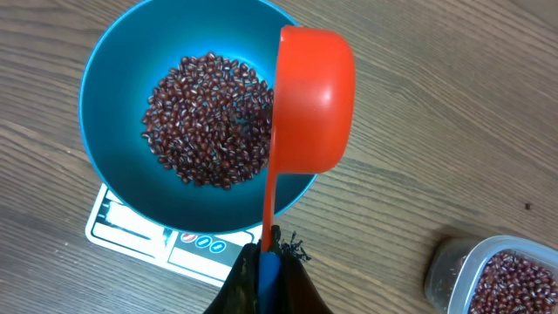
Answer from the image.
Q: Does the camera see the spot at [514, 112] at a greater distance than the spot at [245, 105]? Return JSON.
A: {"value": true}
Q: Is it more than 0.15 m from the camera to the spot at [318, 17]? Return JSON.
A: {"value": true}
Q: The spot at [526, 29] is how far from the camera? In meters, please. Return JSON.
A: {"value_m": 0.347}
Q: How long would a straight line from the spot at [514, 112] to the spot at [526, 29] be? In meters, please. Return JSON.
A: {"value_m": 0.105}
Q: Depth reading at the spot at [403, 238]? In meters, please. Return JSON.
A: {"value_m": 0.318}
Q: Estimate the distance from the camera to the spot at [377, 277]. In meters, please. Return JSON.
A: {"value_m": 0.313}
